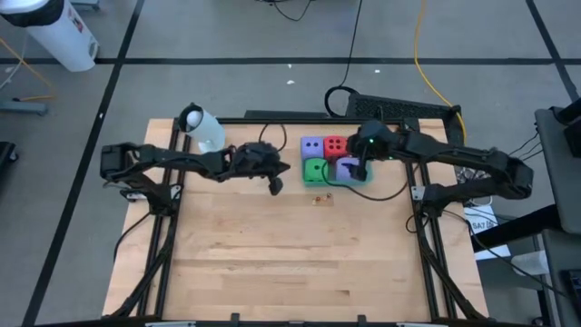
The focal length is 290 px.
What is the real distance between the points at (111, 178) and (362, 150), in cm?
64.8
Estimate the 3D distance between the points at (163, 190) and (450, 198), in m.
0.874
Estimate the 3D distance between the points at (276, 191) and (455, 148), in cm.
48.5
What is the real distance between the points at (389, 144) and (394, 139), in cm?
1.9
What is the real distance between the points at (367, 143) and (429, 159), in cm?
17.4
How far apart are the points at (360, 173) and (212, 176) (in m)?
0.426
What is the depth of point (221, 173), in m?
0.792
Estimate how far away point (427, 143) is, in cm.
71.9
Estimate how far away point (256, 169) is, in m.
0.855
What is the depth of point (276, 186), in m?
0.850
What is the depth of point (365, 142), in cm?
82.9
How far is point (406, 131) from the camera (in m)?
0.761
